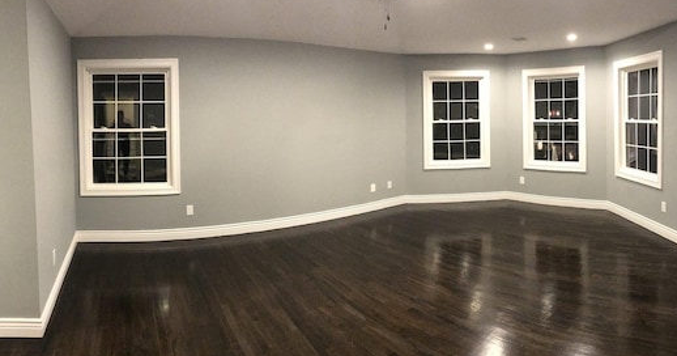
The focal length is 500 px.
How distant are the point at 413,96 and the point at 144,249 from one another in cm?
459

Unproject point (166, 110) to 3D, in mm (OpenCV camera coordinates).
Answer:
(-1990, -782, 5986)

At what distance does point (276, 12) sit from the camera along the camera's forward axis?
5204 mm

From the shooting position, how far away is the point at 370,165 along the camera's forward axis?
7.52 meters

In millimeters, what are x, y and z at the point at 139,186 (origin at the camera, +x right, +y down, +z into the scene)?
(-2304, 99, 5987)

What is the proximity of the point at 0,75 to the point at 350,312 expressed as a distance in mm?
2756

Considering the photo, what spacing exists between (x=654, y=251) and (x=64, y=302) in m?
5.36

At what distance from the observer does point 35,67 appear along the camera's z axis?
3.60 m

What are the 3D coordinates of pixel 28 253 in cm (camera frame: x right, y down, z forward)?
(-202, 49, 340)

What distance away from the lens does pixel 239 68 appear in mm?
6148

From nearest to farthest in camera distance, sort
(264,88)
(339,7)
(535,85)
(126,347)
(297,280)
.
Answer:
1. (126,347)
2. (297,280)
3. (339,7)
4. (264,88)
5. (535,85)

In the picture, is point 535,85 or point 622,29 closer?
point 622,29

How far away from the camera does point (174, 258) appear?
5192 mm

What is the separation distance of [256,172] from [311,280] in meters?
2.33

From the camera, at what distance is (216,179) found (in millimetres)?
6113

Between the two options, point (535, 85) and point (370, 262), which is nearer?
point (370, 262)

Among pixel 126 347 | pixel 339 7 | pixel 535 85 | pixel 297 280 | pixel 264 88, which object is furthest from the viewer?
pixel 535 85

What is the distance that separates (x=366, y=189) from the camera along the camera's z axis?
7.48 meters

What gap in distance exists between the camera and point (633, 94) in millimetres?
6537

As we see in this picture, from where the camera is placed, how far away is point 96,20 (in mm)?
5064

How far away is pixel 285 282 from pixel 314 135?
2858 millimetres

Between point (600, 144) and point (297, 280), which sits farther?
point (600, 144)

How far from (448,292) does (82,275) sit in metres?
3.24
